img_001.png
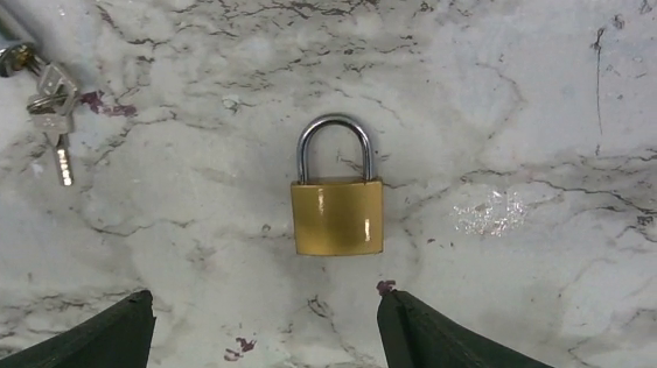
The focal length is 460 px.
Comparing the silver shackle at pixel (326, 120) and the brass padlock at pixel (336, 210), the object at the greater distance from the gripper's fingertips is the silver shackle.
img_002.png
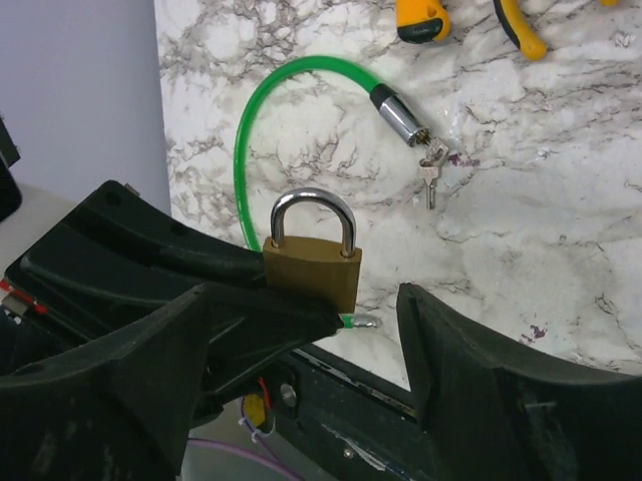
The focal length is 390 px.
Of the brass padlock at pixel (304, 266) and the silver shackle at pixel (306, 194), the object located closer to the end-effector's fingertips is the brass padlock.
